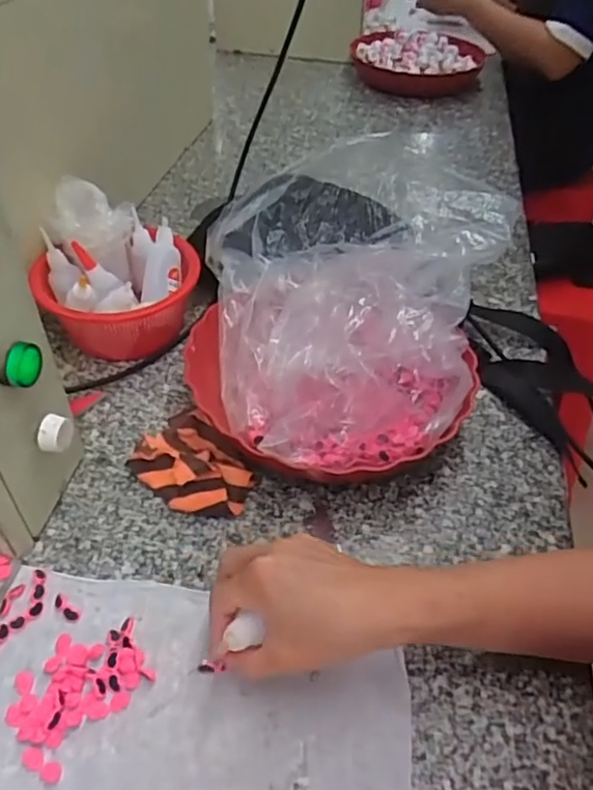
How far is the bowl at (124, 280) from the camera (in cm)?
58.2
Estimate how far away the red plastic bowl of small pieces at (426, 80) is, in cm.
112.6
